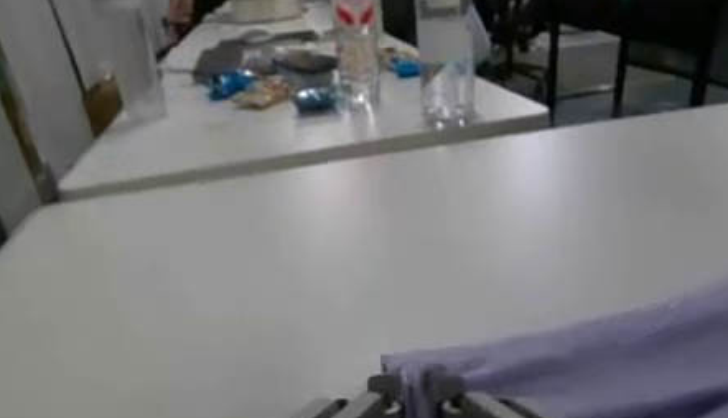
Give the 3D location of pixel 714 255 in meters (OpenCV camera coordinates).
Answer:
(0.236, 0.032, 0.355)

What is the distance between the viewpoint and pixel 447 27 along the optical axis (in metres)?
0.651

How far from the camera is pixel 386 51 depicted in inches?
44.83

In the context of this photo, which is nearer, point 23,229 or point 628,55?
point 23,229

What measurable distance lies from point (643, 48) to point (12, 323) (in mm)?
3371

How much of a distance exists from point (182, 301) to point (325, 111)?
18.56 inches

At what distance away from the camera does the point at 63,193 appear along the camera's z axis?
606mm

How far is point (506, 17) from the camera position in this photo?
368.5 centimetres

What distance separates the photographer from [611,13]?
2580 millimetres

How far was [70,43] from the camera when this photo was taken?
2770 millimetres

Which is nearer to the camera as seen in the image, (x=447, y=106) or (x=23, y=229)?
(x=23, y=229)

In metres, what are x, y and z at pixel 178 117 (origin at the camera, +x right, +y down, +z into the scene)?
(-0.284, -0.138, 0.858)

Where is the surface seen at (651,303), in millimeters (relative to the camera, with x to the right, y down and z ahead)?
(173, 57, 317)

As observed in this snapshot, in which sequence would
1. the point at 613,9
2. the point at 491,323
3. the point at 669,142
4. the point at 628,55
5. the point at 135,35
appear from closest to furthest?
the point at 491,323 → the point at 669,142 → the point at 135,35 → the point at 613,9 → the point at 628,55

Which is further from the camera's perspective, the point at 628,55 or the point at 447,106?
the point at 628,55

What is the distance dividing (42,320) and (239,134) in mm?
407

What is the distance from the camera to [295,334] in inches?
12.93

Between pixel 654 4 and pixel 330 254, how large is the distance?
2.453 metres

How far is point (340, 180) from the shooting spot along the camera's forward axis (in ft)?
1.784

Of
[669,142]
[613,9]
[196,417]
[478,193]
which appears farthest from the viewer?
[613,9]

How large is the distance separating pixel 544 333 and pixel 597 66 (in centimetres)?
438.3

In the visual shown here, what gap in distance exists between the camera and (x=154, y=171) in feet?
2.068

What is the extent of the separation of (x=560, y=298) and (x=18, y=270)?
417mm
